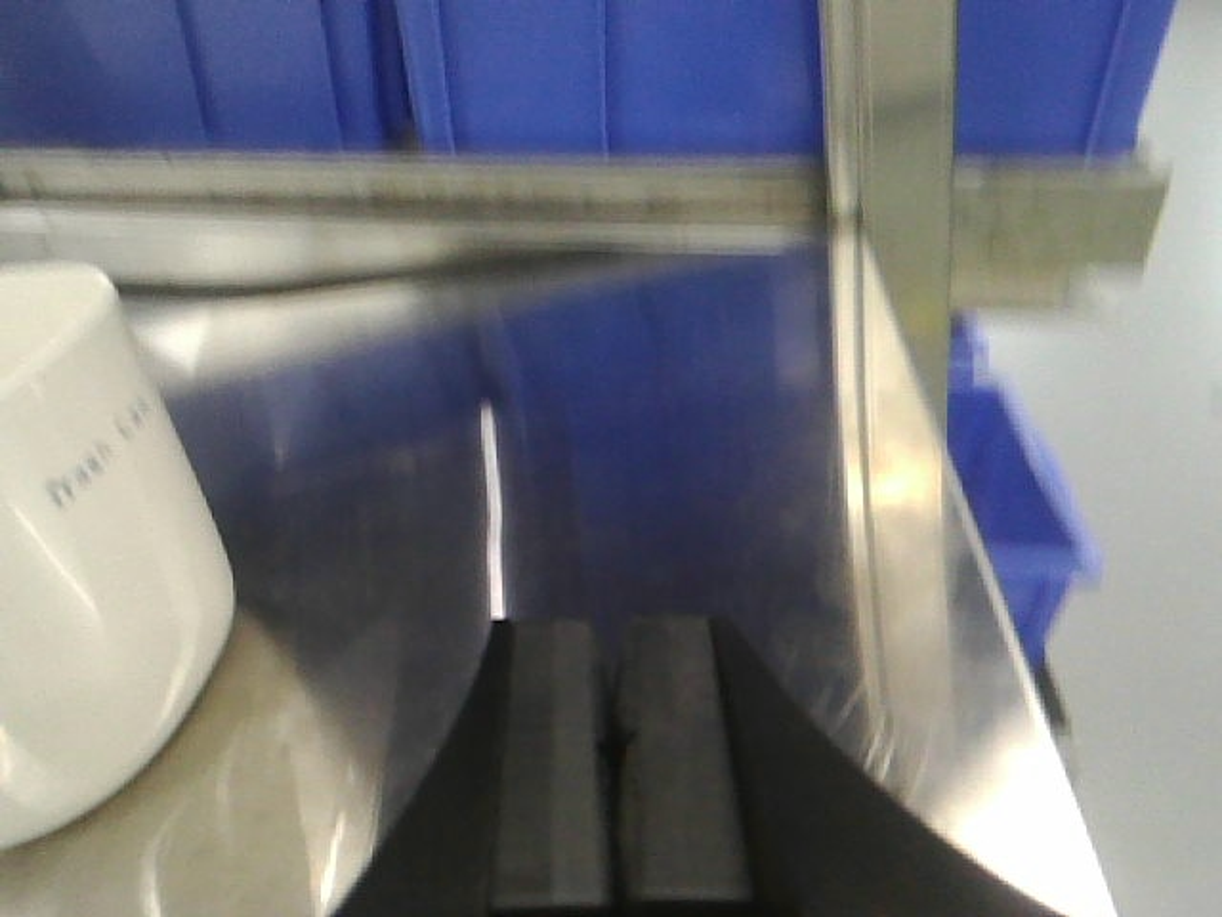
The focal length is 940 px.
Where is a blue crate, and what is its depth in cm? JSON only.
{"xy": [1012, 497], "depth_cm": 98.7}
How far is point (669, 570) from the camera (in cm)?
30.2
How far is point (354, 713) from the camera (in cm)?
26.3
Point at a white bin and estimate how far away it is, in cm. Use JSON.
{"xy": [86, 575], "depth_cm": 23.2}
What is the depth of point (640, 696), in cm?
9.5
